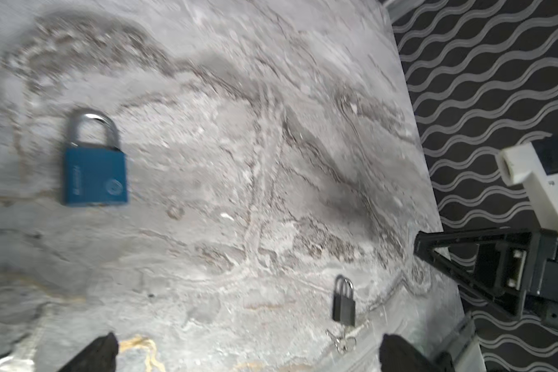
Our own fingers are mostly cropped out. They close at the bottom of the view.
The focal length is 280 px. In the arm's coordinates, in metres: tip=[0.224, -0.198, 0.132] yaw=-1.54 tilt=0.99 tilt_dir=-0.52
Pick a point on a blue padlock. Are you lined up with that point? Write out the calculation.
Blue padlock: pixel (96, 186)
Going straight down, the gripper lands at: (131, 325)
Gap right in the picture ≈ -0.037 m
Gap up in the picture ≈ 0.081 m
Picture right, in the arm's axes = (cos(yaw), sin(yaw)) = (cos(-1.54), sin(-1.54)) = (0.031, -1.000)
Picture up, in the arm's axes = (-sin(yaw), cos(yaw)) = (1.000, 0.031)
Move = gap right · picture right + gap up · picture up = -0.037 · (0.031, -1.000) + 0.081 · (1.000, 0.031) = (0.080, 0.040) m
Target = tip + move = (0.224, -0.198) + (0.080, 0.040) = (0.304, -0.158) m
Distance to move = √(0.080² + 0.040²) = 0.089 m
Lined up (within 0.02 m)? 0.089 ≥ 0.02, so no
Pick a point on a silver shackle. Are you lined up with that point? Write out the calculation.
Silver shackle: pixel (85, 114)
Going straight down, the gripper lands at: (131, 325)
Gap right in the picture ≈ -0.049 m
Gap up in the picture ≈ 0.132 m
Picture right, in the arm's axes = (cos(yaw), sin(yaw)) = (cos(-1.54), sin(-1.54)) = (0.031, -1.000)
Picture up, in the arm's axes = (-sin(yaw), cos(yaw)) = (1.000, 0.031)
Move = gap right · picture right + gap up · picture up = -0.049 · (0.031, -1.000) + 0.132 · (1.000, 0.031) = (0.130, 0.053) m
Target = tip + move = (0.224, -0.198) + (0.130, 0.053) = (0.354, -0.145) m
Distance to move = √(0.130² + 0.053²) = 0.140 m
Lined up (within 0.02 m)? 0.140 ≥ 0.02, so no
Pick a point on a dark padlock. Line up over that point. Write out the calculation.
Dark padlock: pixel (343, 287)
Going straight down, the gripper lands at: (131, 325)
Gap right in the picture ≈ 0.251 m
Gap up in the picture ≈ 0.026 m
Picture right, in the arm's axes = (cos(yaw), sin(yaw)) = (cos(-1.54), sin(-1.54)) = (0.031, -1.000)
Picture up, in the arm's axes = (-sin(yaw), cos(yaw)) = (1.000, 0.031)
Move = gap right · picture right + gap up · picture up = 0.251 · (0.031, -1.000) + 0.026 · (1.000, 0.031) = (0.034, -0.250) m
Target = tip + move = (0.224, -0.198) + (0.034, -0.250) = (0.258, -0.448) m
Distance to move = √(0.034² + (-0.250)²) = 0.252 m
Lined up already (within 0.02 m)? 0.252 ≥ 0.02, so no
